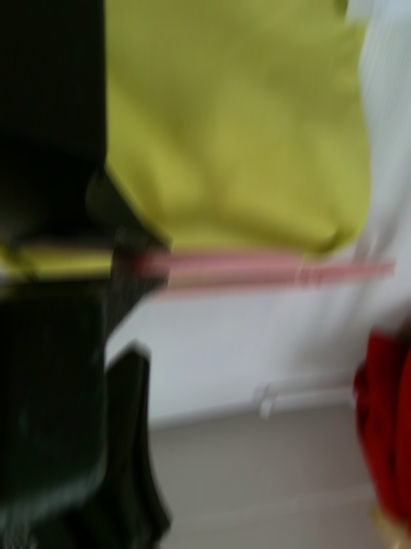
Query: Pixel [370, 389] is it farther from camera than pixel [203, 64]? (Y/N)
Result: Y
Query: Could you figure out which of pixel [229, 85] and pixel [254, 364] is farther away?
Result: Pixel [254, 364]
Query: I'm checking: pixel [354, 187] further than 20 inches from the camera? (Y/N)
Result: N
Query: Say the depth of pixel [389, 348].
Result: Roughly 18.1 inches
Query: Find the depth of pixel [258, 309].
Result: Roughly 15.0 inches
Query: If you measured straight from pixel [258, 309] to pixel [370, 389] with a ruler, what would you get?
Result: Roughly 9.7 inches
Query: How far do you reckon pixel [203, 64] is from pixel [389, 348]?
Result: Roughly 17.4 inches
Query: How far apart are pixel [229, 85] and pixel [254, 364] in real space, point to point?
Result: Roughly 15.0 inches
